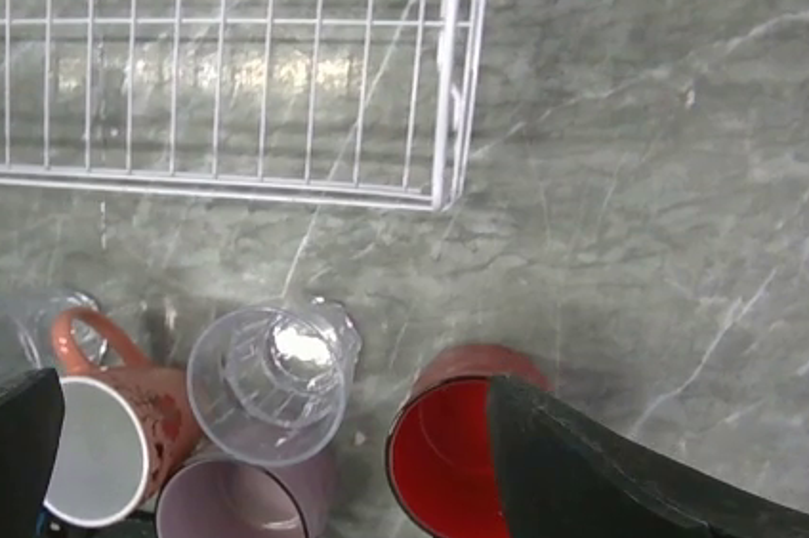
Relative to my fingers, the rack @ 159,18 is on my left.
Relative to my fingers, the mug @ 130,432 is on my left.
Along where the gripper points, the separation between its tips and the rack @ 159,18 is 33.6 cm.
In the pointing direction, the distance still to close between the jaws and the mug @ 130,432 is 11.6 cm.
